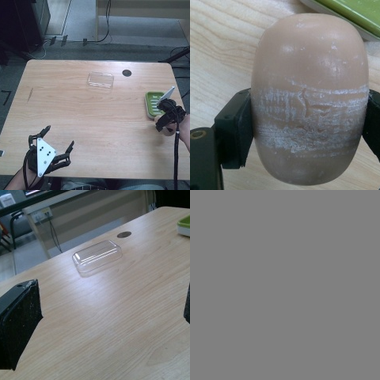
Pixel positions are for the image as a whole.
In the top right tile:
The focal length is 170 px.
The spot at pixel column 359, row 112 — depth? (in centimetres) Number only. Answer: 7.7
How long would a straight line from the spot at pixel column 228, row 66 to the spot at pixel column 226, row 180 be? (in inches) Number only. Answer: 4.8
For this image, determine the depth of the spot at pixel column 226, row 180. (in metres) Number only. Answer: 0.186
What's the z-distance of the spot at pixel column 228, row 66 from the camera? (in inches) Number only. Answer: 5.8
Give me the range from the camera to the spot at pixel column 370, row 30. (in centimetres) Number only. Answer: 10.6
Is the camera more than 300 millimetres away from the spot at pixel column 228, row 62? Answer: no
